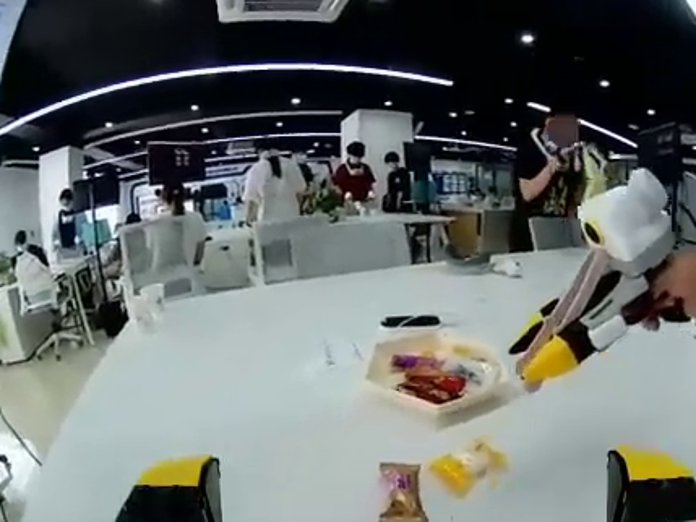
> For this image, determine the depth of the surface at [513, 480].
approximately 0.8 ft
> Given the surface at [323, 60] and the surface at [427, 242], return the one farther from the camera.
the surface at [427, 242]
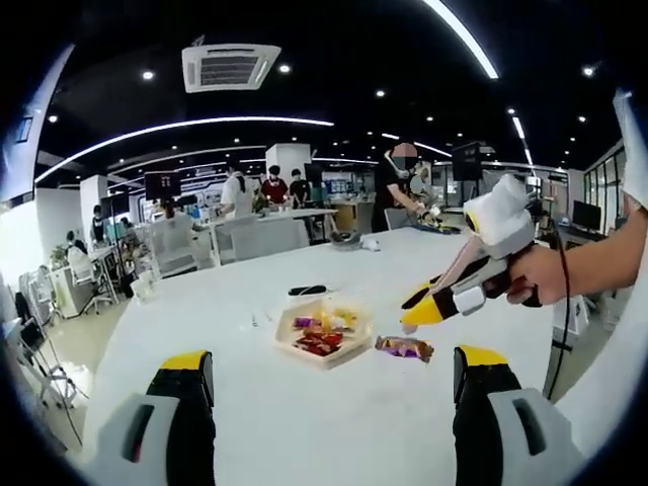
> For this image, determine the depth of the surface at [498, 275].
approximately 0.5 ft
> Given the surface at [189, 267] and the surface at [479, 216], return the one farther from the camera.
the surface at [189, 267]
